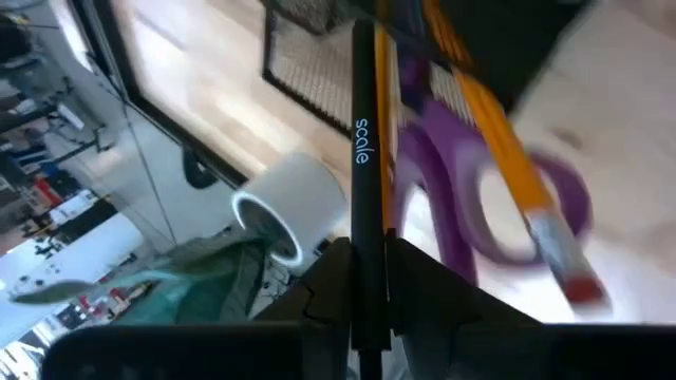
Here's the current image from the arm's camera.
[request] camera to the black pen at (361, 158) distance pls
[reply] 114 millimeters
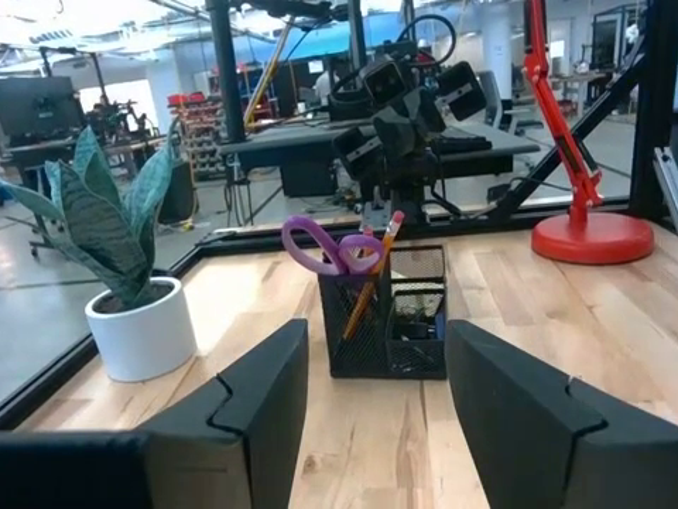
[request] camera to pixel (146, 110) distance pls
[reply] 4184 millimeters
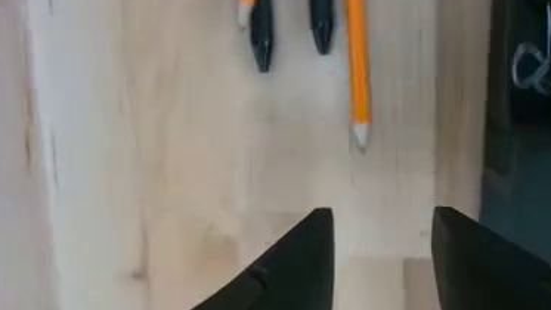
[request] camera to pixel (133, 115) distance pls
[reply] 228 millimeters
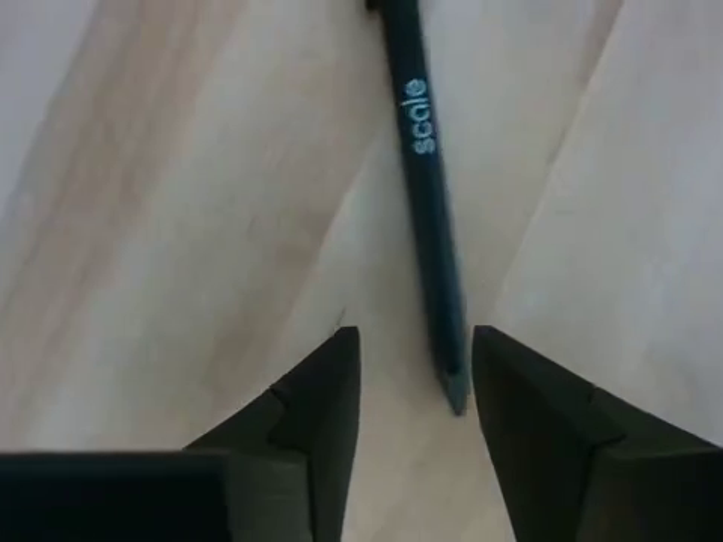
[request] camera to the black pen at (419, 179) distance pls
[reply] 116 millimeters
